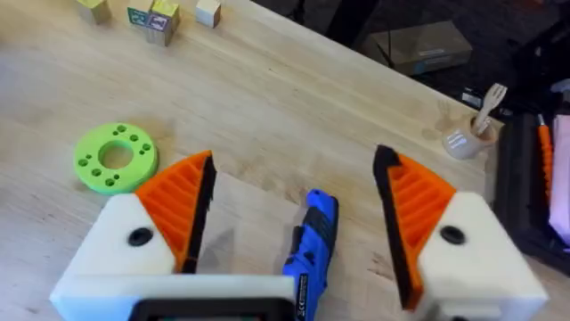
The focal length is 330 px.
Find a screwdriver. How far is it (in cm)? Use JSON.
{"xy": [309, 245], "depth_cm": 38.1}
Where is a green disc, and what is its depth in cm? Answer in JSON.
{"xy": [116, 158], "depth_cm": 39.5}
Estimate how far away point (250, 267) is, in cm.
39.0
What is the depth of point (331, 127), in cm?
50.8
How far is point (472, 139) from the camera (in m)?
0.509
